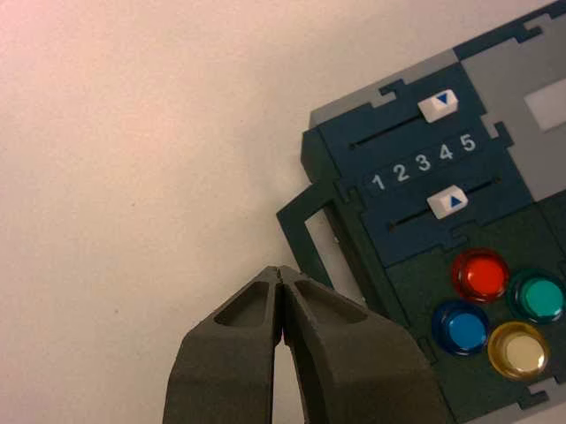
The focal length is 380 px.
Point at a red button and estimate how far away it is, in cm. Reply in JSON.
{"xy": [485, 276], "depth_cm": 21.9}
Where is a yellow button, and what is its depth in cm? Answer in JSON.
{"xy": [521, 351], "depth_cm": 21.4}
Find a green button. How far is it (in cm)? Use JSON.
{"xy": [541, 299], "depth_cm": 21.5}
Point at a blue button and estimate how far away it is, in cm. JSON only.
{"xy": [466, 330], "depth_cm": 21.8}
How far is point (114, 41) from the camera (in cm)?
35.8
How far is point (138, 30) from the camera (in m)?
0.36
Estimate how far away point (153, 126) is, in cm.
34.6
